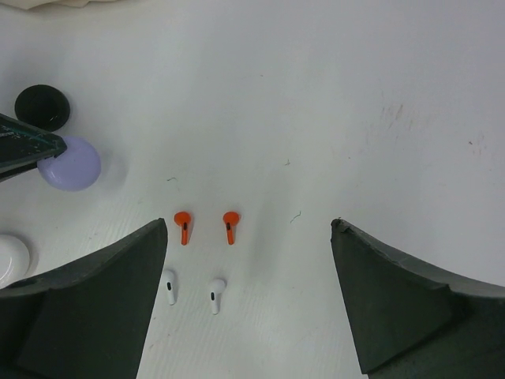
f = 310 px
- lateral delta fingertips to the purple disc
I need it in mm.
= left by 149
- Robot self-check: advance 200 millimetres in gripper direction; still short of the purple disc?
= No.
